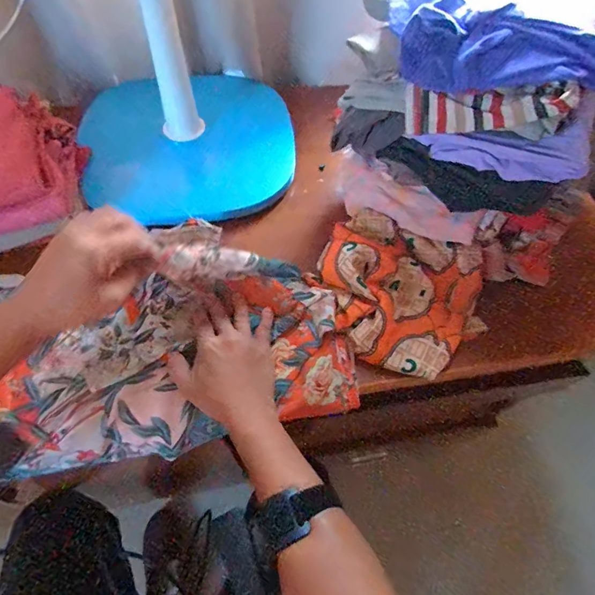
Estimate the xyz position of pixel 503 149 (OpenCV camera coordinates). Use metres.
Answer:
(0.201, -0.145, 0.395)

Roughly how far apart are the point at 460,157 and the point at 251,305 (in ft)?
0.90

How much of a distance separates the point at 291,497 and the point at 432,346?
217mm

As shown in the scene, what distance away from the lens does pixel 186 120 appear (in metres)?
0.56

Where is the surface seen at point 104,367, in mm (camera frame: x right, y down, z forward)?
(-203, 74, 424)

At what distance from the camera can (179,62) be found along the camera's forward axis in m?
0.51

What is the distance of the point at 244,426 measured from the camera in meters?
0.37

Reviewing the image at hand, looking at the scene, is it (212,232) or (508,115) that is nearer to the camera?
(508,115)

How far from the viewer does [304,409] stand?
415mm

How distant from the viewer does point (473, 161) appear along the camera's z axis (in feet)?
1.35

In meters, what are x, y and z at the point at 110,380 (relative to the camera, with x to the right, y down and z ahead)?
(-0.193, 0.086, 0.417)

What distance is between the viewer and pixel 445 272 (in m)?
0.47

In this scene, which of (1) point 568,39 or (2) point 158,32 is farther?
(2) point 158,32

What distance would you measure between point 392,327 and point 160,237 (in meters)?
0.27

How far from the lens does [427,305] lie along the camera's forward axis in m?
0.45

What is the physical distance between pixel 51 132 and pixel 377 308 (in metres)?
0.44

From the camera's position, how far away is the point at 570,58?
32.0cm

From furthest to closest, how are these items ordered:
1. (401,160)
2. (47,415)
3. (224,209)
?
(224,209)
(401,160)
(47,415)

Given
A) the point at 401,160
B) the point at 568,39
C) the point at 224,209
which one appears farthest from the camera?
the point at 224,209

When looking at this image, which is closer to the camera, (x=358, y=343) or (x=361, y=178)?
(x=358, y=343)

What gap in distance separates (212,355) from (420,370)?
8.56 inches

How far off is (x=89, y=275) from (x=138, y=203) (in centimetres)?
27.6

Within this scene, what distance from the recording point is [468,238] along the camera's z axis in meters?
0.46
